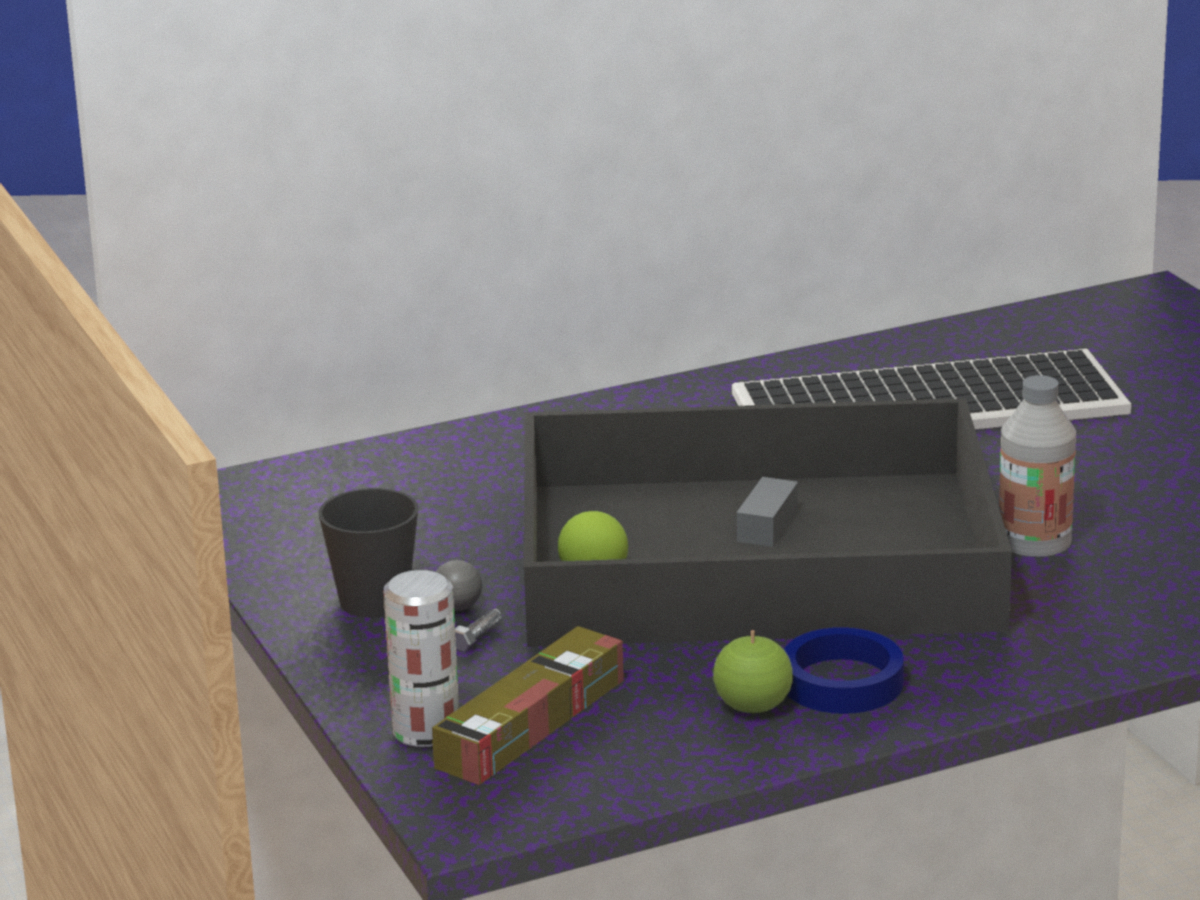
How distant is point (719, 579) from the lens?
254.5cm

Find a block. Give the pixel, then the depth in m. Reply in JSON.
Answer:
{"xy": [767, 511], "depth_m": 2.711}

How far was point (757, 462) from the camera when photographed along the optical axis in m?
2.824

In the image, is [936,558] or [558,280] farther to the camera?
[558,280]

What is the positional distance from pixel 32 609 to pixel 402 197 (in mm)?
539

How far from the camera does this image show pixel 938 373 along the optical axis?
9.865ft

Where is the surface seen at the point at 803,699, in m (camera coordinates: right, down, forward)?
(0.162, 0.199, 2.468)

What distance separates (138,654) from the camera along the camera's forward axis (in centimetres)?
230.1

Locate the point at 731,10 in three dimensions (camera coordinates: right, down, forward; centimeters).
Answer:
(12.6, -42.2, 297.6)

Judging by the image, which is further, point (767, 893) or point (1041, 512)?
point (767, 893)

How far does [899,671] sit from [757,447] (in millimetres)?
400

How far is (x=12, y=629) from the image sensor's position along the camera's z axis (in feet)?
9.108

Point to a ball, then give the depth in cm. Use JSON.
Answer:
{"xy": [462, 583], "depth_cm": 260.4}

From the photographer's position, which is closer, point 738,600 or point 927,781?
point 738,600

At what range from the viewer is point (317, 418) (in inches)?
116.70

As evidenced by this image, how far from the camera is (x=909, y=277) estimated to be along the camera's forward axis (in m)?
3.185

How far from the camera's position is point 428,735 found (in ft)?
7.933

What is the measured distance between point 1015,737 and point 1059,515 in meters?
0.293

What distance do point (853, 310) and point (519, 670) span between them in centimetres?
84.6
